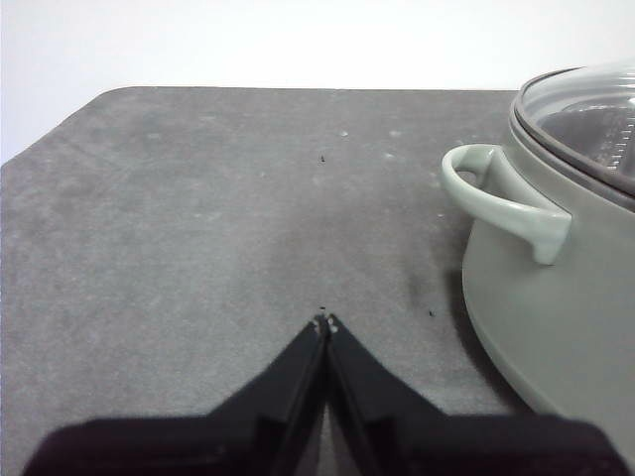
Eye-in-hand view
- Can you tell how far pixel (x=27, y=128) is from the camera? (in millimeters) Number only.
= 759
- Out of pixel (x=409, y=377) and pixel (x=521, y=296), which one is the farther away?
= pixel (x=409, y=377)
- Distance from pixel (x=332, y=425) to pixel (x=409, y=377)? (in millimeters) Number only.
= 159
